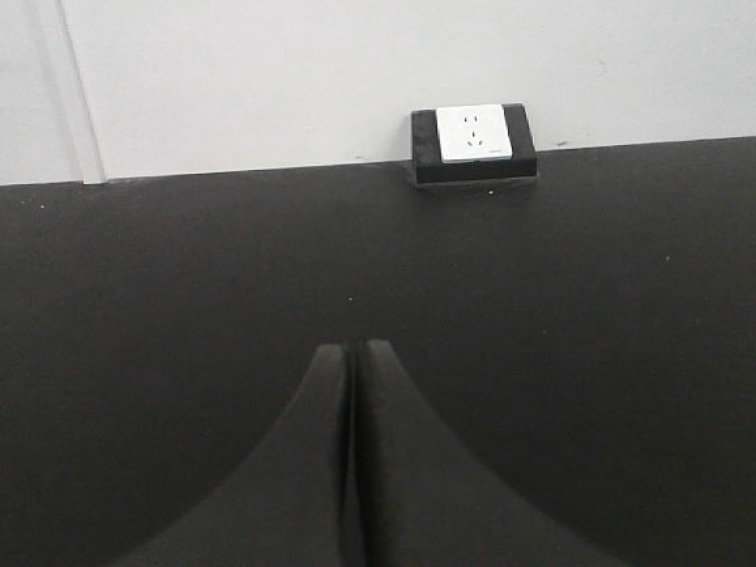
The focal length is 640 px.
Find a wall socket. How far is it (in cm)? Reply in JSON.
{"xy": [473, 129], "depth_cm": 80.1}
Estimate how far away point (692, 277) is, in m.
0.55
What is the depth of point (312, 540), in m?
0.06
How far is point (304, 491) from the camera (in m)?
0.07
